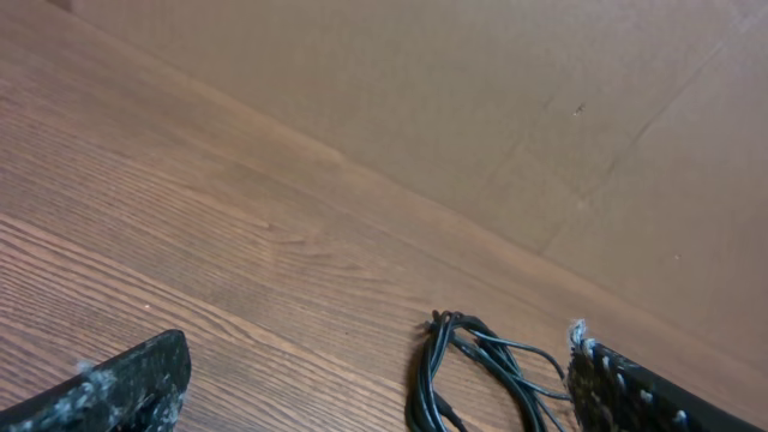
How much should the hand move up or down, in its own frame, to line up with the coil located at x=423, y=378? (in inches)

The gripper's vertical error to the coil located at x=423, y=378, expressed in its own frame, is 6.8 inches down.

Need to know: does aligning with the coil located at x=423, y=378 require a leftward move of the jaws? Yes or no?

no

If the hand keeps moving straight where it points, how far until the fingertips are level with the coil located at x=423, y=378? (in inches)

The coil located at x=423, y=378 lies ahead of the gripper tips, along the gripper axis, by 5.7 inches.

